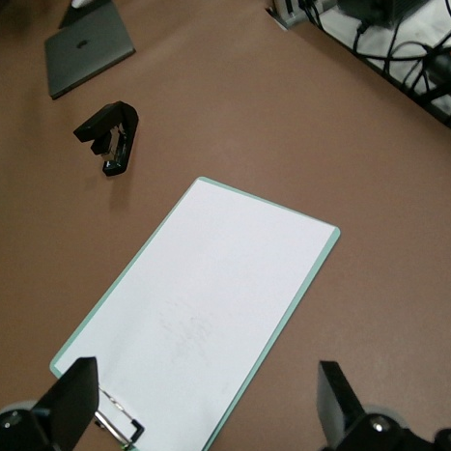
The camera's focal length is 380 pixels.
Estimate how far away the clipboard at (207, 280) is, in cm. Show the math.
True size ≈ 30.6 cm
Opposite edges: (112, 433), (259, 198)
Apparent size = sqrt((259 - 112)^2 + (433 - 198)^2) = 277 px
Depth = focal length * true size / apparent size = 380 * 30.6 / 277 = 42.0 cm
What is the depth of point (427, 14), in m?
0.56
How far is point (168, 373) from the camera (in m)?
0.39
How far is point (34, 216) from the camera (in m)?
0.61
